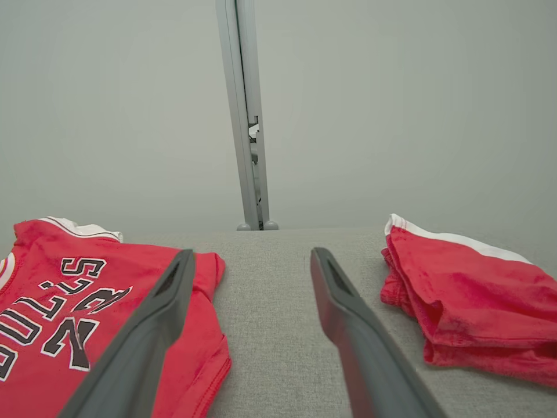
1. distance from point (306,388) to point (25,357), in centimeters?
24.1 centimeters
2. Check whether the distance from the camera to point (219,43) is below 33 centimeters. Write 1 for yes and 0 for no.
0
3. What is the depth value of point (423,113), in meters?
0.632 meters
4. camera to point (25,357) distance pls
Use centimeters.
22.2 centimeters
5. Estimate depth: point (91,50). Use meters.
0.558 meters
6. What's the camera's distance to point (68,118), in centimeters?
61.2 centimeters
